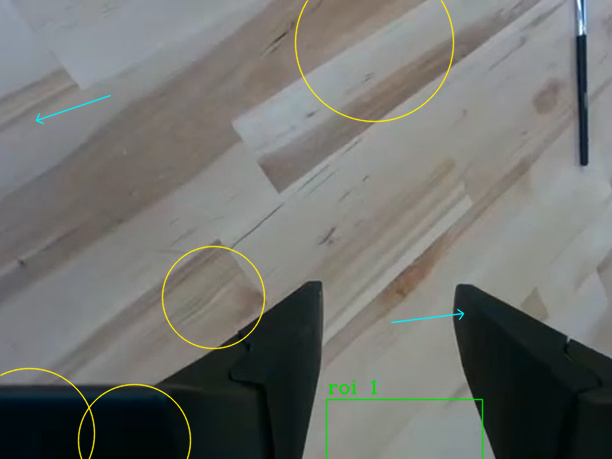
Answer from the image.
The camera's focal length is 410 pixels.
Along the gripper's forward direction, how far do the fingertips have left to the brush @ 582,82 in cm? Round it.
26 centimetres

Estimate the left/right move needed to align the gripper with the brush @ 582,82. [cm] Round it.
Right: 18 centimetres

